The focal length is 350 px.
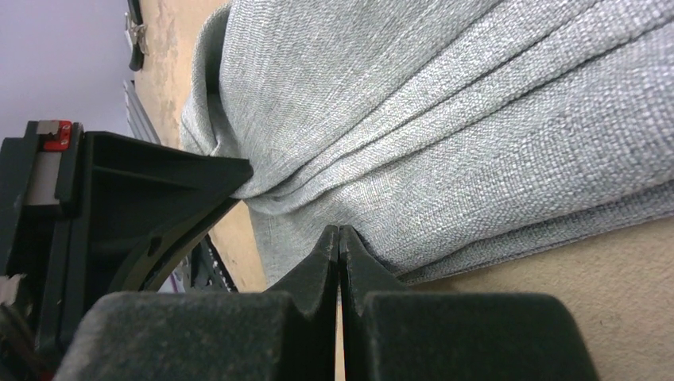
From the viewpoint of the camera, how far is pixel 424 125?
11.2 cm

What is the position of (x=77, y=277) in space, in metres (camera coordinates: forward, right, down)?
(0.114, -0.089, 0.027)

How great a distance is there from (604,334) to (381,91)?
95 millimetres

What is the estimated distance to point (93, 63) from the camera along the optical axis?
0.534 m

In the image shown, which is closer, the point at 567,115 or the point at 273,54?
the point at 567,115

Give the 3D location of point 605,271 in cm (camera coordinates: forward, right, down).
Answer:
(8.0, 6.2, 1.8)

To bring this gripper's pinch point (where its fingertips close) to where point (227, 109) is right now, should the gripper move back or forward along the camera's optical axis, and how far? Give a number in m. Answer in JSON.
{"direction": "forward", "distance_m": 0.041}

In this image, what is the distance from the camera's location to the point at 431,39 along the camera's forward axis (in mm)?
103

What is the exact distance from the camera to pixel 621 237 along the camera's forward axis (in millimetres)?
77

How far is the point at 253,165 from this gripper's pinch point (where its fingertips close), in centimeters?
7.3

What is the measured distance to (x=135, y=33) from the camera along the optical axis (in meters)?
0.421

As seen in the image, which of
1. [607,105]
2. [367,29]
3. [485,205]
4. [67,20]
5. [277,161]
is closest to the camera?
[607,105]

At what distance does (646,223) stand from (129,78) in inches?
27.15

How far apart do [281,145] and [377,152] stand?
0.193ft

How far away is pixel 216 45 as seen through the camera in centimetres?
17.4

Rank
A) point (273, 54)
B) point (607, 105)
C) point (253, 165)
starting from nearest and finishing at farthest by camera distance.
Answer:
point (607, 105)
point (273, 54)
point (253, 165)

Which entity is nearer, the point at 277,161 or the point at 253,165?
the point at 277,161

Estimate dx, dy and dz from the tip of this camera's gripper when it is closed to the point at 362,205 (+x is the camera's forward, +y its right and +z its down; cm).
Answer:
(-0.8, 0.9, -1.1)

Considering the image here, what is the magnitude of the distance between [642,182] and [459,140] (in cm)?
4.6

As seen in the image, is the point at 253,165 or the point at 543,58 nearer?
the point at 543,58

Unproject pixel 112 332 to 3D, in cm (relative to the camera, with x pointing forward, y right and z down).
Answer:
(3.2, -2.2, 1.3)

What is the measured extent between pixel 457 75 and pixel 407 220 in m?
0.050

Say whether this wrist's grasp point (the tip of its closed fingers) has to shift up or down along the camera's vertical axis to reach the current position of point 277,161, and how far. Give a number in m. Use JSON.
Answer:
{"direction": "up", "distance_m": 0.033}

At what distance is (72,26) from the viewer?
49.3 centimetres

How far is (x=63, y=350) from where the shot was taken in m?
0.103

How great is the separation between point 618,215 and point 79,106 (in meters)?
0.707

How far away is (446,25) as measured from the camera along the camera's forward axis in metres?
0.098
